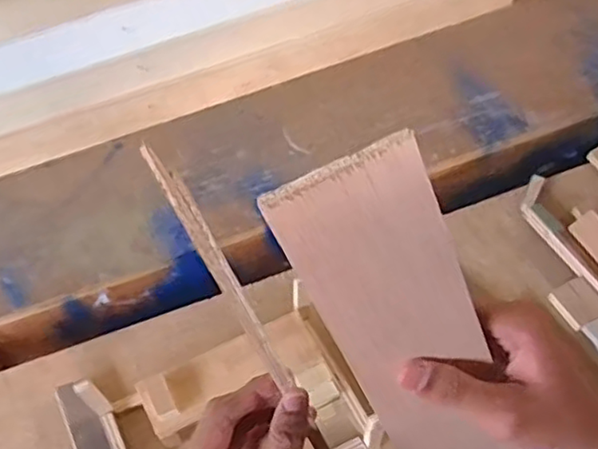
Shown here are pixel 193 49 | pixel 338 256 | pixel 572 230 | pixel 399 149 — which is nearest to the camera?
pixel 399 149

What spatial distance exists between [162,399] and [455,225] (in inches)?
18.98

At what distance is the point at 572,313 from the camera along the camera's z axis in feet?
2.705

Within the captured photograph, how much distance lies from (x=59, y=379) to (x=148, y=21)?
489mm

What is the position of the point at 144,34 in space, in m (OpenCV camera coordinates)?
(-0.210, -0.250, 0.924)

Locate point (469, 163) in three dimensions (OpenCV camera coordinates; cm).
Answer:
(26.9, -9.0, 103.3)

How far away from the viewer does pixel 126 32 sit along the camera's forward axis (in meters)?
0.915

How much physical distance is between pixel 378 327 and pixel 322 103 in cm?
75.5

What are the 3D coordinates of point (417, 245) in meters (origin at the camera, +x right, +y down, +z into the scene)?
(0.056, 0.011, 0.304)

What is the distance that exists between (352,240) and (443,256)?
1.82 inches

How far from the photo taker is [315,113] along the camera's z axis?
1048 millimetres

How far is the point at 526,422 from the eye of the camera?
0.321 m

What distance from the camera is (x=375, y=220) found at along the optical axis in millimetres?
293

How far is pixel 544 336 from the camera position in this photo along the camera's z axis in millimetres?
336

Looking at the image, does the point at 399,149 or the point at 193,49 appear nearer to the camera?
the point at 399,149

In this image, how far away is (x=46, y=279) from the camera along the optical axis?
0.899 m

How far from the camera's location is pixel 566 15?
1123 millimetres

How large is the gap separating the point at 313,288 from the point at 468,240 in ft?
2.127

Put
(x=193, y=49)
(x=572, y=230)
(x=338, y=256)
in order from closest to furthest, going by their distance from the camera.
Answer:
1. (x=338, y=256)
2. (x=572, y=230)
3. (x=193, y=49)

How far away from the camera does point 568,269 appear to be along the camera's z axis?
2.827 feet

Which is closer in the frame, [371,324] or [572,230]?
[371,324]

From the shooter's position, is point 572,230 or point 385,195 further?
point 572,230

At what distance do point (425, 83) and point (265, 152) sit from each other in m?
0.274
